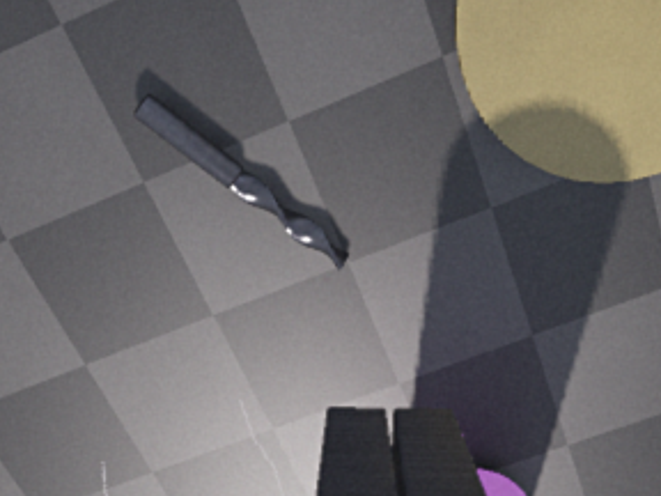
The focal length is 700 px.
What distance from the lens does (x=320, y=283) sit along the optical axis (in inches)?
9.45

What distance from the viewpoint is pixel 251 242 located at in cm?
23.5

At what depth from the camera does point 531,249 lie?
0.237 metres

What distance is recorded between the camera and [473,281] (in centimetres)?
24.1

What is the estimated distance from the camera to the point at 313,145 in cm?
22.5

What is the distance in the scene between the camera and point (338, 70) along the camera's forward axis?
21.8 centimetres

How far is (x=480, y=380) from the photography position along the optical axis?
253mm
